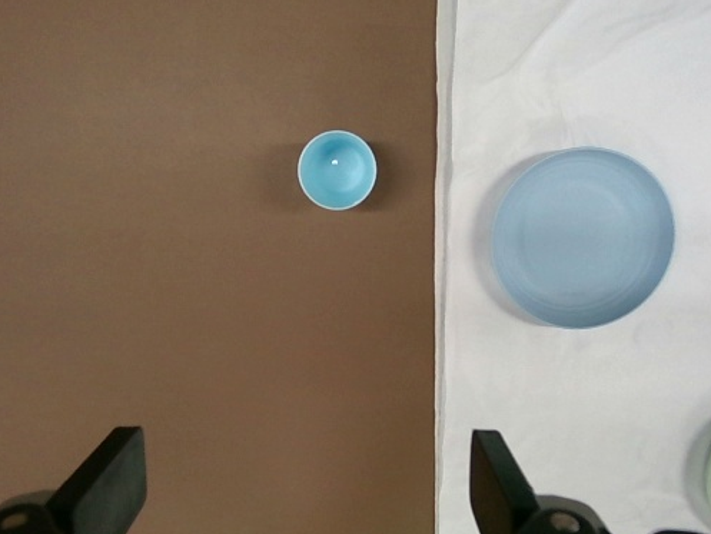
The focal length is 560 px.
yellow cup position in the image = not in the image
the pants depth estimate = not found
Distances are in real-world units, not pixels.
Euclidean point (23, 334)–point (655, 347) = 746 mm
